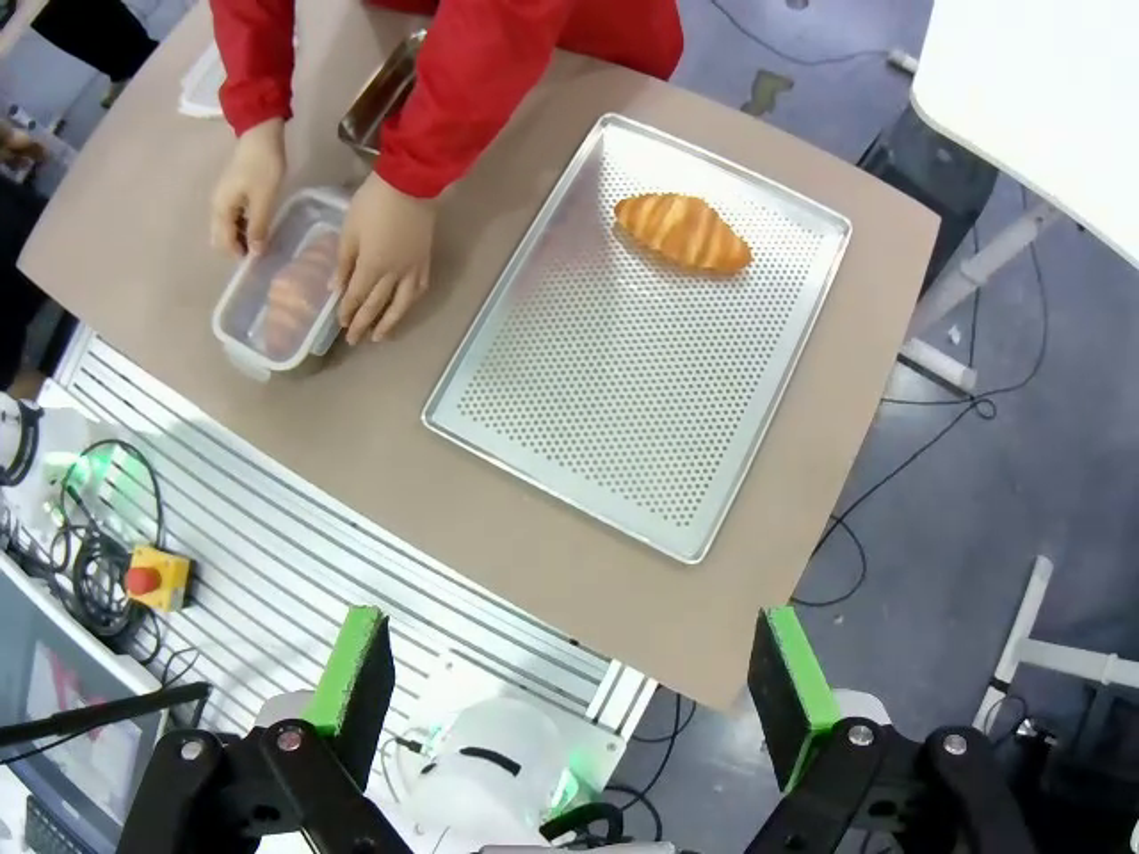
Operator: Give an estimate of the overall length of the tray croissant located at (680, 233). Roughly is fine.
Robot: 5 inches
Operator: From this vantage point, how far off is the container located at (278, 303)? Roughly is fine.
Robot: 25 inches
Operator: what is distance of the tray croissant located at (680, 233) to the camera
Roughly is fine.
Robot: 24 inches
